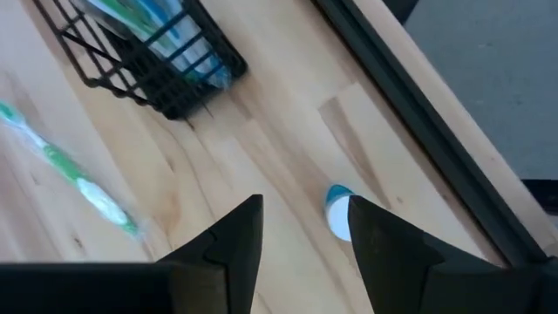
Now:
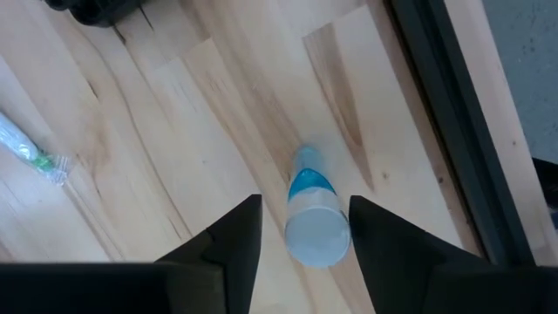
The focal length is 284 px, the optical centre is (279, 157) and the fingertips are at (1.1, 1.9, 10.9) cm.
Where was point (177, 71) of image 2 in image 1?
[231, 144]
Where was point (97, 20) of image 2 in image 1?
[178, 116]
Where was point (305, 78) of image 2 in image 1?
[324, 135]
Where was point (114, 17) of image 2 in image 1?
[187, 114]
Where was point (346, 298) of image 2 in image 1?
out of view
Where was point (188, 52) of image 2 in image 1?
[239, 130]
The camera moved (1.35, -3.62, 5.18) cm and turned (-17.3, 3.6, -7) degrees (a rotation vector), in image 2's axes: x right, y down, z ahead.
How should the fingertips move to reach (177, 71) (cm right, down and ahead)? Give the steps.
Match in image 1: (231, 144)
Lens distortion: small
With the camera's turn undone = (231, 144) rotated by (17.3, -3.6, 7) degrees = (216, 46)
Shift in x = 216 - 177 = 39 px
Pixels from centre = 216 - 279 = -63 px
Depth = (focal length · move right - pixels from centre · move ahead) / shift = (284 · 1.35 - (-63) · 5.18) / 39 = (383.4 - (-326.34)) / 39 = 709.74 / 39 = 18.2 cm
Right of the camera = (x - centre x) · depth / focal length = (177 - 279) · 18.2 / 284 = -6.5 cm
Down from the camera = (y - centre y) · depth / focal length = (71 - 157) · 18.2 / 284 = -5.5 cm
From the fingertips = (right, down, depth) - fingertips = (-6.5, -5.5, 18.2) - (1.1, 1.9, 10.9) = (-7.6, -7.4, 7.3) cm
Between the fingers? no
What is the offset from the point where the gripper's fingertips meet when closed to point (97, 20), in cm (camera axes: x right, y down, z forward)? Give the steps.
Match in image 1: (178, 116)
Lens distortion: small
With the camera's turn undone = (178, 116) rotated by (17.3, -3.6, 7) degrees = (158, 4)
Shift in x = 158 - 97 = 61 px
Pixels from centre = 158 - 279 = -121 px
Depth = (focal length · move right - pixels from centre · move ahead) / shift = (284 · 1.35 - (-121) · 5.18) / 61 = (383.4 - (-626.78)) / 61 = 1010.18 / 61 = 16.6 cm
Right of the camera ≈ -10.8 cm
Down from the camera ≈ -8.1 cm
From the fingertips = (right, down, depth) - fingertips = (-10.8, -8.1, 16.6) - (1.1, 1.9, 10.9) = (-11.9, -10.0, 5.7) cm
Between the fingers? no
